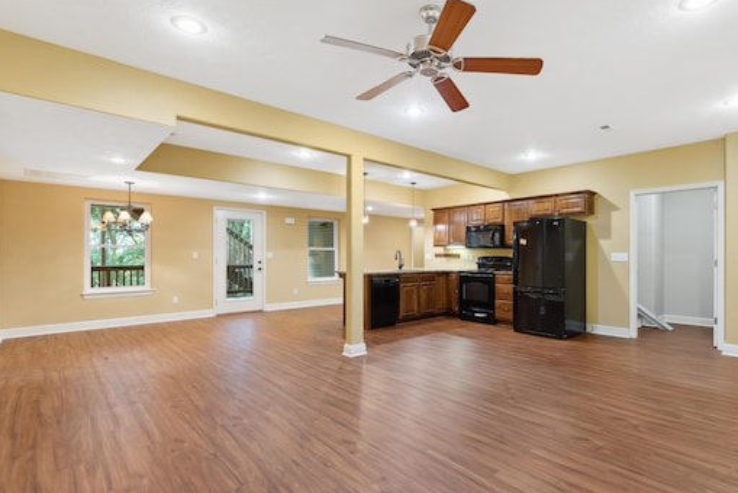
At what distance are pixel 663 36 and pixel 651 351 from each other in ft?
12.8

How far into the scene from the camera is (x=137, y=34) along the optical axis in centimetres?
279

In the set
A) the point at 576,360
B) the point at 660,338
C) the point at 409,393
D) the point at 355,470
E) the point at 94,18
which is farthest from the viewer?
the point at 660,338

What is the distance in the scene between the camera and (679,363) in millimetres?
4043

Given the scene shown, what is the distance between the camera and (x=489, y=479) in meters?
2.07

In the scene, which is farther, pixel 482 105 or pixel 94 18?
pixel 482 105

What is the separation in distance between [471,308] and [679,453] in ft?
15.4

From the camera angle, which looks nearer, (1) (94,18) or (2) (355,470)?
(2) (355,470)

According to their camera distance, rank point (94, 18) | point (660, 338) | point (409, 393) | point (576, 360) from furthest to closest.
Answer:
1. point (660, 338)
2. point (576, 360)
3. point (409, 393)
4. point (94, 18)

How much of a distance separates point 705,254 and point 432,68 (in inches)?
267

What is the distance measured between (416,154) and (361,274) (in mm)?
1944

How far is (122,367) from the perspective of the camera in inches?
177

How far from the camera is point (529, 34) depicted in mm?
2513

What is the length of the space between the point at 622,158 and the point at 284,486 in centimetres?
609

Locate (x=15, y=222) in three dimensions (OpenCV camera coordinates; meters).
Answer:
(-5.25, -0.36, 6.23)

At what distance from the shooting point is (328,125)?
174 inches

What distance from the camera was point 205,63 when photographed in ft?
10.4

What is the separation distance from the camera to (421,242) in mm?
10255

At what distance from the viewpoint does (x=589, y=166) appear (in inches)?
229

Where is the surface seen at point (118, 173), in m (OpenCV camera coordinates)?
(-3.31, -0.98, 5.43)

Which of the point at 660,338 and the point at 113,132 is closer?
the point at 113,132

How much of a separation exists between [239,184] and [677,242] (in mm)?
7782

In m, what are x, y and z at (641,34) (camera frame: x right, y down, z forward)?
(1.88, -1.46, 2.43)
